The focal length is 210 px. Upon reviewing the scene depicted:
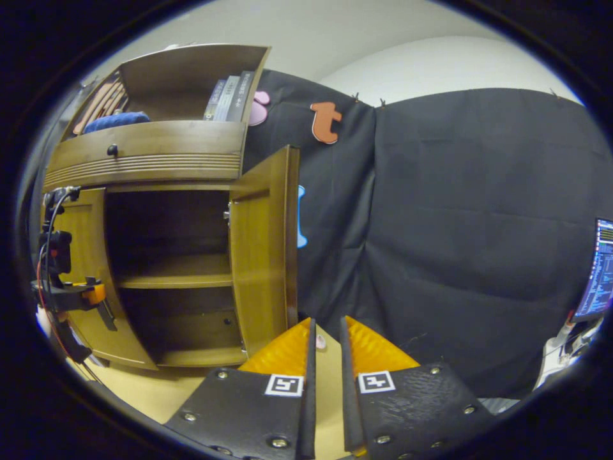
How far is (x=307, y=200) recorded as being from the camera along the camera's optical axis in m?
0.931

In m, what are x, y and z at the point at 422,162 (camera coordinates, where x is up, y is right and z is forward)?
(0.349, 0.511, 0.768)

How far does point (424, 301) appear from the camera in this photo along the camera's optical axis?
722mm

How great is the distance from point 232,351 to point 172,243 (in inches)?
17.34

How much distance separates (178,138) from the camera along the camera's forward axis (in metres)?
0.311

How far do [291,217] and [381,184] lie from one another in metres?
0.943

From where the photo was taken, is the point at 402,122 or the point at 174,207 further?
the point at 402,122

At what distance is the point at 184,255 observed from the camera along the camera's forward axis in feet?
1.930

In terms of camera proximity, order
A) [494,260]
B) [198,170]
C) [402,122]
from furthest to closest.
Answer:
[402,122] → [494,260] → [198,170]

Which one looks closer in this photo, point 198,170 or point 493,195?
point 198,170

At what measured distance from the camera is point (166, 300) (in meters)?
0.627

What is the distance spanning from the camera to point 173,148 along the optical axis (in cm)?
30.8

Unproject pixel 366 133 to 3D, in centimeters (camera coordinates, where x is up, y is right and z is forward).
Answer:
(61.9, 32.3, 99.8)

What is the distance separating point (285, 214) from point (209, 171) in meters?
0.289

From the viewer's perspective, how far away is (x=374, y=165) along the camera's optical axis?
100.9 centimetres

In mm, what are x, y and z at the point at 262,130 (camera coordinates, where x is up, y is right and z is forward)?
(510, -205, 812)

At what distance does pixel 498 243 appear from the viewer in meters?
0.484

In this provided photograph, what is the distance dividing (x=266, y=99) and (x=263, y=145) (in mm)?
310

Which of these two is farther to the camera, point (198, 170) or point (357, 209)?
point (357, 209)

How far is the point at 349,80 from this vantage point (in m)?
1.273

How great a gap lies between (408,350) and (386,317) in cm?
23.9

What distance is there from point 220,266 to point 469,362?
1.044m

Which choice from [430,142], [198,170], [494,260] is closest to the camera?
[198,170]
